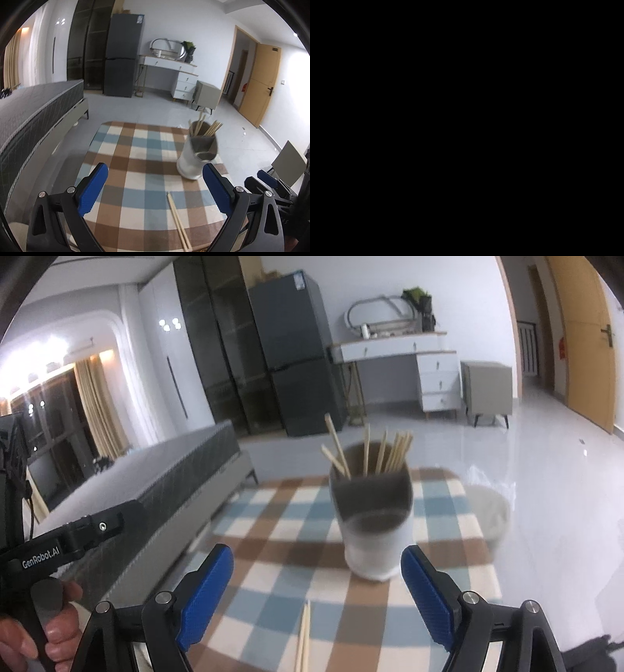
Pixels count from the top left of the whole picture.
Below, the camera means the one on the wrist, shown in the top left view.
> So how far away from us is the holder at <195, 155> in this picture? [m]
The camera is 0.319 m from the holder at <195, 155>.
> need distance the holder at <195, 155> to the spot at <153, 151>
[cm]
Best guess: 19.9 cm.
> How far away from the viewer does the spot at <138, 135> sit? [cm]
54.4 cm or so.
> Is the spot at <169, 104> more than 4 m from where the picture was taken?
nope
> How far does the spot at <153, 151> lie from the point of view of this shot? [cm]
Roughly 47.7 cm.
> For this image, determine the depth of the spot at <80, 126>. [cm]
I'd estimate 107.5 cm.
